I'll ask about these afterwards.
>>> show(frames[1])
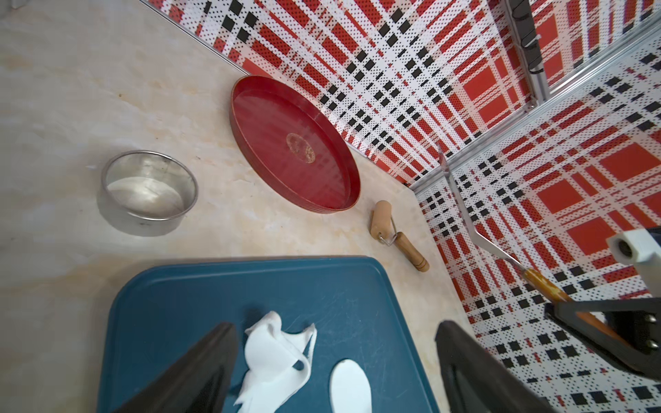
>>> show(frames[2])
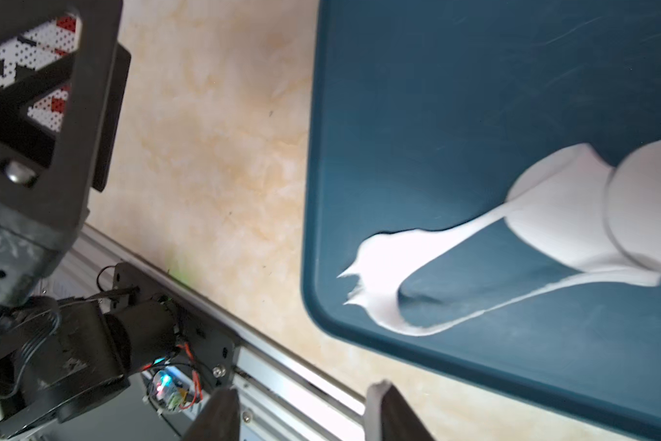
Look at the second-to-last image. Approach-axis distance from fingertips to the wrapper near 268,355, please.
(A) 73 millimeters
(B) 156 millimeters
(A)
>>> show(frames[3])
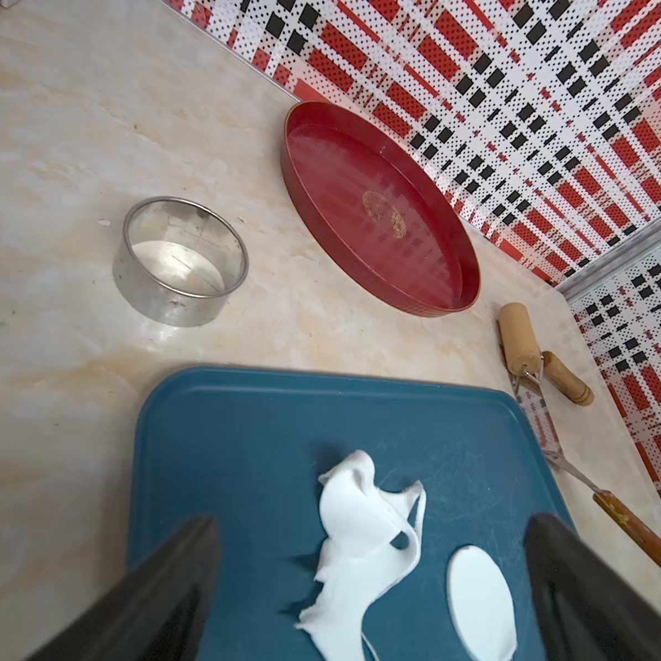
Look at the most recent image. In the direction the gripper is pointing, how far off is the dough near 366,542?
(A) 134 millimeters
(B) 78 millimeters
(B)
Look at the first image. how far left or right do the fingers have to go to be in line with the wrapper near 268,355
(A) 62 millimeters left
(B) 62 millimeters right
(A)
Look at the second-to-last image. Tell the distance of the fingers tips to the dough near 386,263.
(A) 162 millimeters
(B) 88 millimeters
(A)
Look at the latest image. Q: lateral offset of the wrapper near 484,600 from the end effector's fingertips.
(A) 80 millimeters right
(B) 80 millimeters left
(A)
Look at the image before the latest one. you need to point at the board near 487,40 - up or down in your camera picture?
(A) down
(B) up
(B)
